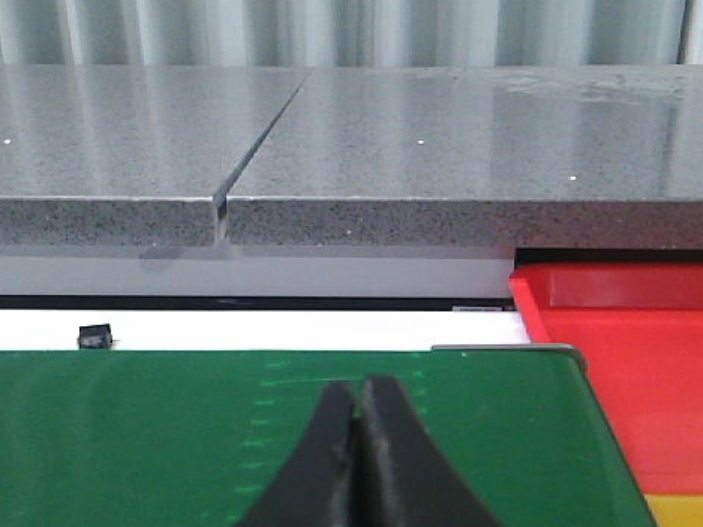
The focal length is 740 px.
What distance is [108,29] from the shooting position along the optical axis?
1131mm

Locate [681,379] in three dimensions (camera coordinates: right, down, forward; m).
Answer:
(0.212, 0.074, 0.478)

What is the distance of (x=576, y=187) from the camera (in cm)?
54.6

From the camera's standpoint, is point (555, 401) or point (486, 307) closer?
point (555, 401)

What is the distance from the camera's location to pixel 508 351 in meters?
0.383

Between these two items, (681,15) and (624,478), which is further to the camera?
(681,15)

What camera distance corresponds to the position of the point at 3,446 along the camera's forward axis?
12.64 inches

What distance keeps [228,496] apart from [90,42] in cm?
100.5

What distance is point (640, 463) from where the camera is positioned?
0.403 meters

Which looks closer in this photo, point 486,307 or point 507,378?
point 507,378

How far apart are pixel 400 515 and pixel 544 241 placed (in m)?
0.480

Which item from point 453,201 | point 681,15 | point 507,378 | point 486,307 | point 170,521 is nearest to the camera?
point 170,521

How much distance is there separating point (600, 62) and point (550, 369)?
0.859 m

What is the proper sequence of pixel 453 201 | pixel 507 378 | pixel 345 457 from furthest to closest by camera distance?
pixel 453 201
pixel 507 378
pixel 345 457

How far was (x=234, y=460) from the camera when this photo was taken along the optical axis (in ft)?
1.015

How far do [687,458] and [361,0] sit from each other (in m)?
0.872

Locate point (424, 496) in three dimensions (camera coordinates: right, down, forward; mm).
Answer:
(8, 25, 81)

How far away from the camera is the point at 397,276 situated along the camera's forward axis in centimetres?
57.4

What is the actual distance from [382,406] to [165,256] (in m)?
0.489

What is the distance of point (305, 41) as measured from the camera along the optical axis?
1.098 metres

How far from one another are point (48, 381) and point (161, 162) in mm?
291

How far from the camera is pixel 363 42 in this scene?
1124 millimetres

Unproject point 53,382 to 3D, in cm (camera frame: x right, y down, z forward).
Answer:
(-14.5, 5.8, 36.6)
